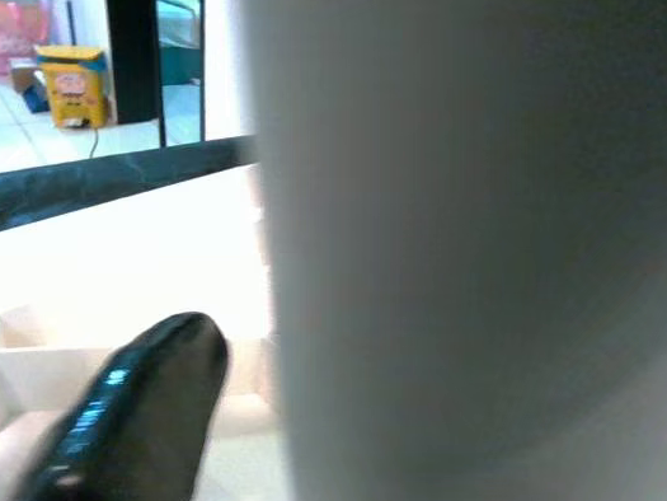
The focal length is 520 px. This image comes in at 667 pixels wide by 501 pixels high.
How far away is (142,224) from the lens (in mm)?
298

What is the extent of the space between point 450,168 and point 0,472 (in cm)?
18.3

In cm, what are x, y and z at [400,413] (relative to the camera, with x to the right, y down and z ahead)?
(0.6, 1.5, 4.9)

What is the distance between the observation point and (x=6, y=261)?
0.230 m

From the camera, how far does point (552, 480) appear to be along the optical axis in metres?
0.054

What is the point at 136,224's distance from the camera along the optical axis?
296 mm

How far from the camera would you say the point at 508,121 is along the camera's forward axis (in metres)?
0.058

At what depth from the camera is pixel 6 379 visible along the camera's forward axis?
18.0cm

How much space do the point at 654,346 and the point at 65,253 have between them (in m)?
0.262

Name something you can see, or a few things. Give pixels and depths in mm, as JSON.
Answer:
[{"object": "white tube", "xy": [501, 242], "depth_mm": 41}]

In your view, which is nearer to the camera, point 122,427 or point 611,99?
point 611,99

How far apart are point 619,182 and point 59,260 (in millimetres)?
259

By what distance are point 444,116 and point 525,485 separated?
41mm

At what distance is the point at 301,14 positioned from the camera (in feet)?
0.169

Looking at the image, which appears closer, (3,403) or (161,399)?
(161,399)

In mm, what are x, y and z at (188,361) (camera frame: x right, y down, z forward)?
(-23, 18, 82)

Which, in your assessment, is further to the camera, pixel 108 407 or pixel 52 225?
pixel 52 225

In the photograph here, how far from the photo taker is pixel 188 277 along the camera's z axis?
274 mm
